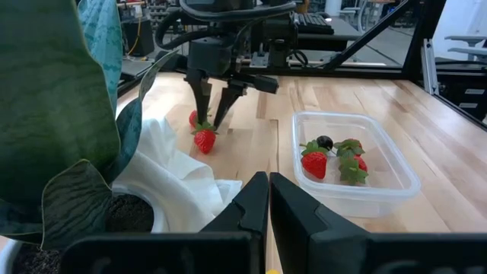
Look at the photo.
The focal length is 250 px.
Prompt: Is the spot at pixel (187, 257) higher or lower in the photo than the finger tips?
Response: lower

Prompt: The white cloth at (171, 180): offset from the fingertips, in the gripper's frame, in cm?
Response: 6.8 cm left; 4.0 cm down; 7.2 cm forward

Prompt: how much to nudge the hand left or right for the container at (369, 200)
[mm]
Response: 122 mm right

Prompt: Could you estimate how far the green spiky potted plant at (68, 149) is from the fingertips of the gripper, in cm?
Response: about 9.2 cm

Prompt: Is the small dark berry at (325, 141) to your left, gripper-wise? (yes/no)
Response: no

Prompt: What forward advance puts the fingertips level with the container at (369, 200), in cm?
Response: about 12.9 cm

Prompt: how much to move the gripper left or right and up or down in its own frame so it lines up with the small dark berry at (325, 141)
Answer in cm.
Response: 11.2 cm right; 7.9 cm down

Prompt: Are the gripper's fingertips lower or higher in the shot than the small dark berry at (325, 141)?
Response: lower

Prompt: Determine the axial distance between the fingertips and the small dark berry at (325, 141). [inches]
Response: about 10.3 in

